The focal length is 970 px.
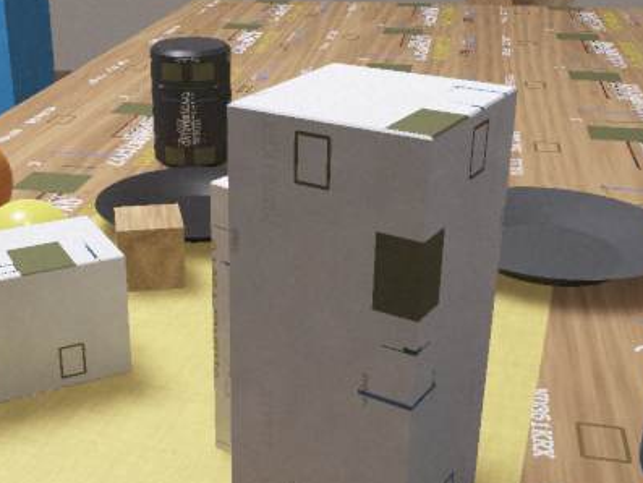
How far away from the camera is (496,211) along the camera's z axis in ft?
1.149

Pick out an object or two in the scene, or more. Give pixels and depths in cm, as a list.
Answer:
- box (360, 339): 32.0 cm
- cube (151, 247): 64.1 cm

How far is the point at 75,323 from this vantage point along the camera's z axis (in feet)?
1.715

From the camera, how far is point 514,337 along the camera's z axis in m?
0.608

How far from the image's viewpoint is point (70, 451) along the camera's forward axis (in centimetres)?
47.9

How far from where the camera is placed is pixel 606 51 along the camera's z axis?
54.75 inches

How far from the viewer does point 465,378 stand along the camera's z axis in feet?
1.189
